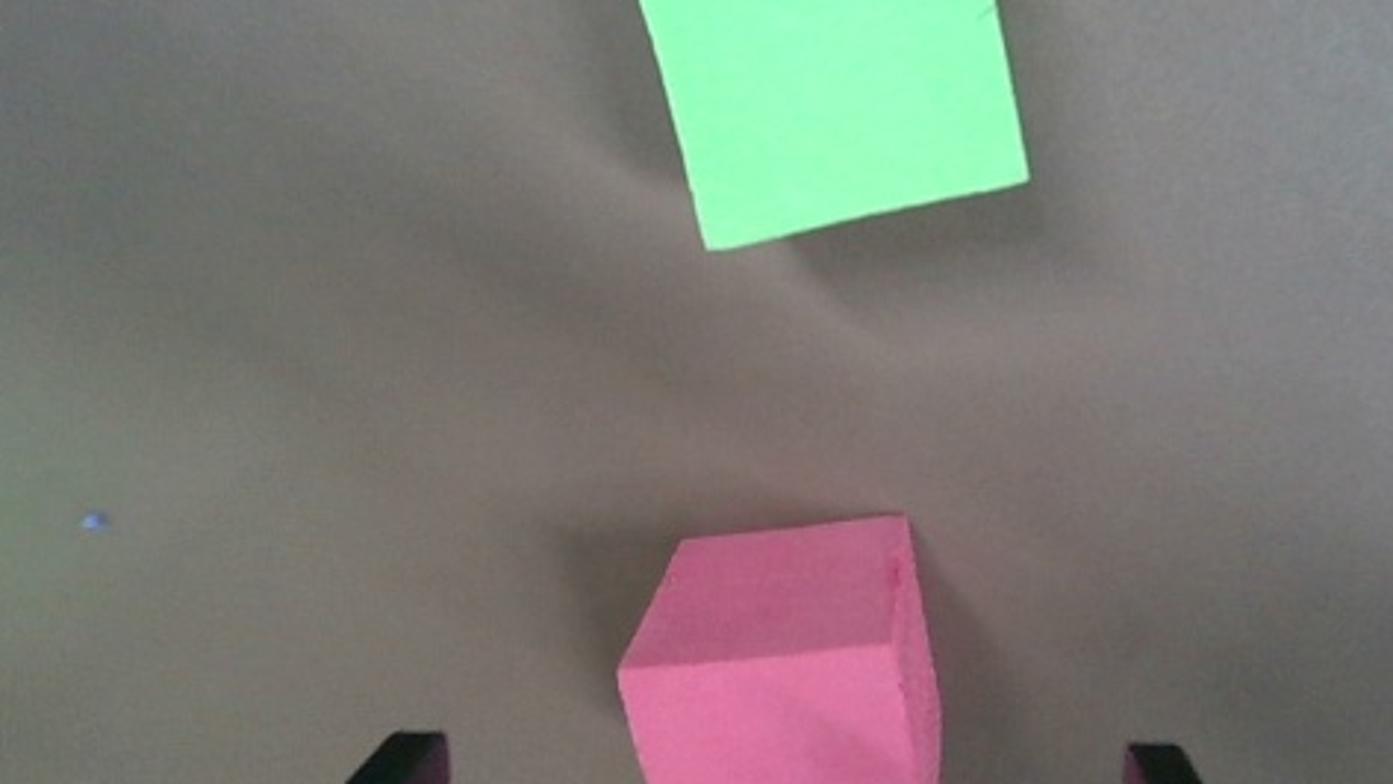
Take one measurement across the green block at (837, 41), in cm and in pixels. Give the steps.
Real size ≈ 5.8 cm
Endpoints: (663, 80), (994, 7)
Size in pixels = √((994 − 663)² + (80 − 7)²) = 339 px
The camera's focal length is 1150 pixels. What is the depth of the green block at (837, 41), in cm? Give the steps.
Distance = focal length × real size ÷ size in pixels = 1150 × 5.8 ÷ 339 = 19.7 cm
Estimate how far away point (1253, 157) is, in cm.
25.3
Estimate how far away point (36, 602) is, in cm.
31.6
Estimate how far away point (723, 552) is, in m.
0.28
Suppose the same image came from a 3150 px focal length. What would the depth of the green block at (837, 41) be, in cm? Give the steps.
Distance = focal length × real size ÷ size in pixels = 3150 × 5.8 ÷ 339 = 53.9 cm
